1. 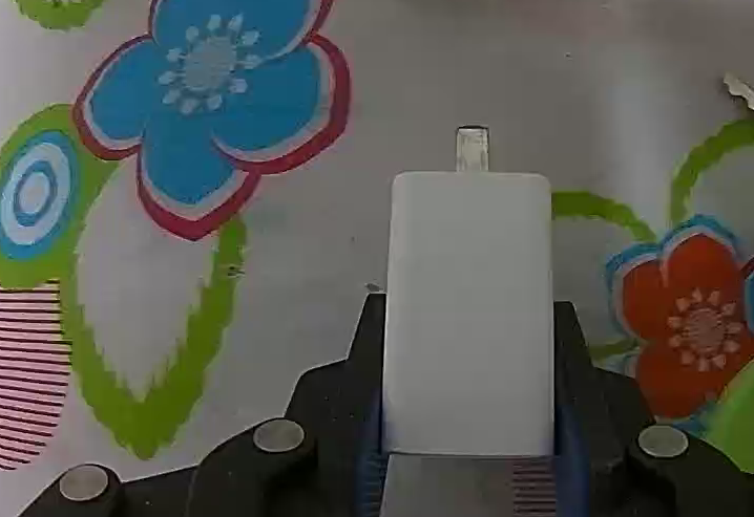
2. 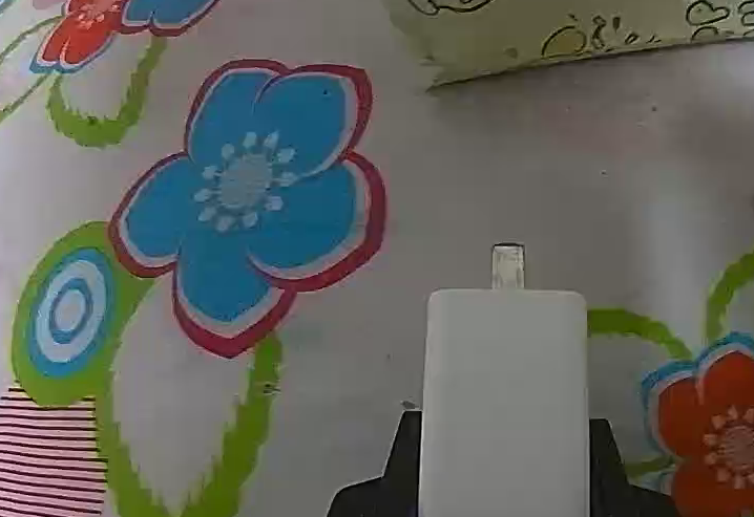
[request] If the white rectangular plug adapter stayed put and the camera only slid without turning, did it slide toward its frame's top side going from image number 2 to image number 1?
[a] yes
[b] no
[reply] [b] no
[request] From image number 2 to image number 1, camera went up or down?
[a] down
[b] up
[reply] [a] down
